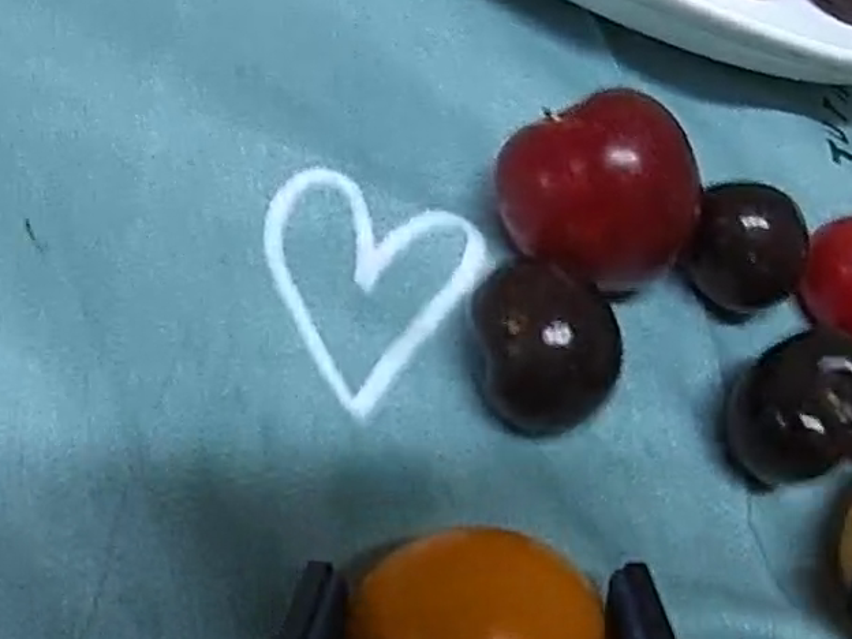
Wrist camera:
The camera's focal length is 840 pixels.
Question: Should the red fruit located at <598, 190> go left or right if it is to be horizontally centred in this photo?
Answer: left

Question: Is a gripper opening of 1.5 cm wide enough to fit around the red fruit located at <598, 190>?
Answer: no

